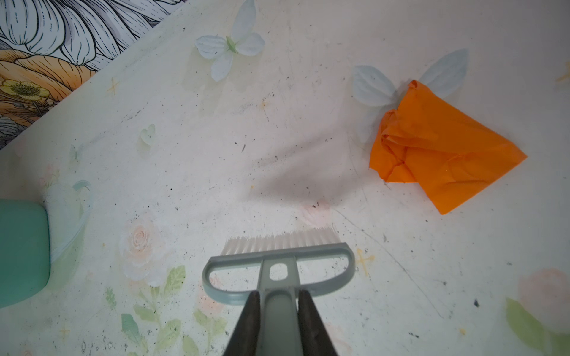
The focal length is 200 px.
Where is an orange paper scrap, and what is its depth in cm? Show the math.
Pixel: (434, 147)
Edges: (421, 187), (468, 116)
Size in the image = √((468 − 421)² + (187 − 116)²) = 85 px
True size ≈ 7.5 cm
Depth = focal length × true size / size in the image = 200 × 7.5 / 85 = 17.6 cm
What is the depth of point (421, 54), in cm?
20.3
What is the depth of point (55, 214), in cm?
40.2
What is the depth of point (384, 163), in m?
0.192
